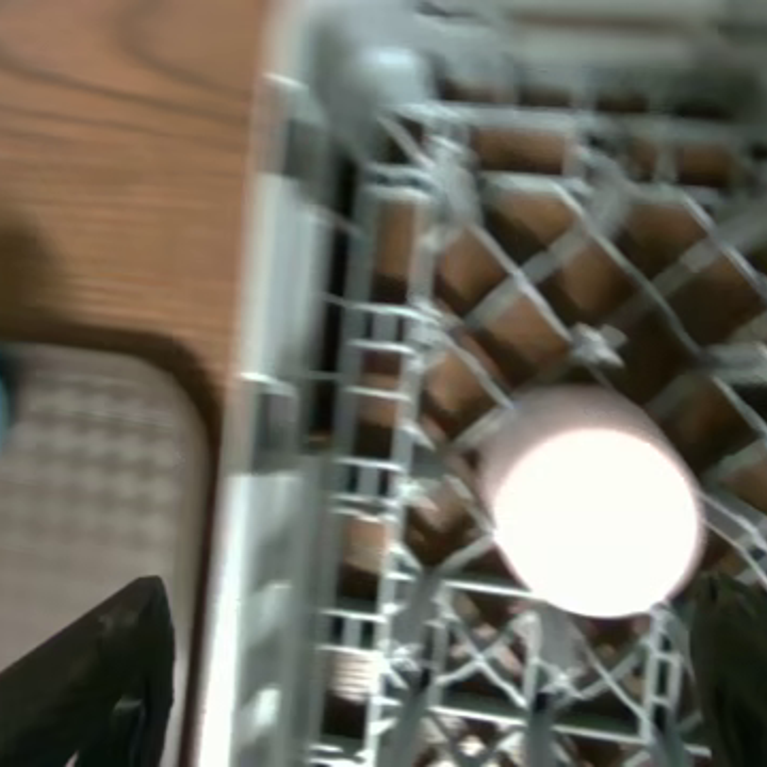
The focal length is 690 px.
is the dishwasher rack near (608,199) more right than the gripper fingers yes
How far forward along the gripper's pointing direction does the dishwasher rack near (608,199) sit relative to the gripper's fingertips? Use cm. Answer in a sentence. The remaining forward travel before the fingers are even with the dishwasher rack near (608,199) is 22.5 centimetres.
